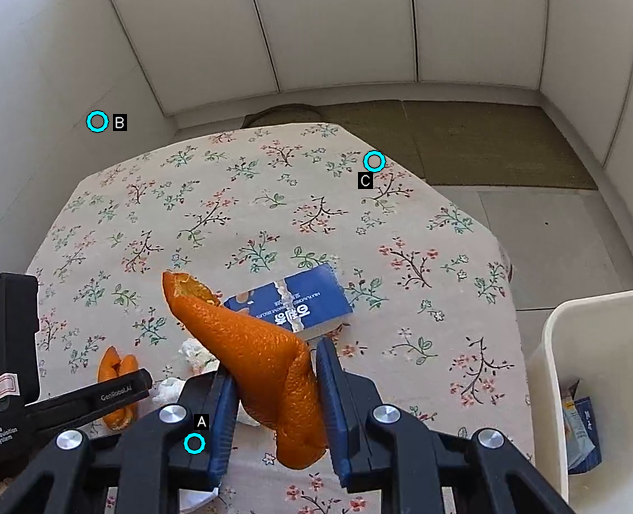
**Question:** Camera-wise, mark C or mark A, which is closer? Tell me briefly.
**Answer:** Mark A, it seems.

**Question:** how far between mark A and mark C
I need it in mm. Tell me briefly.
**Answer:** They're about 381 millimetres apart.

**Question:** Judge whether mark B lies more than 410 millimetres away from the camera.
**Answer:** Yes.

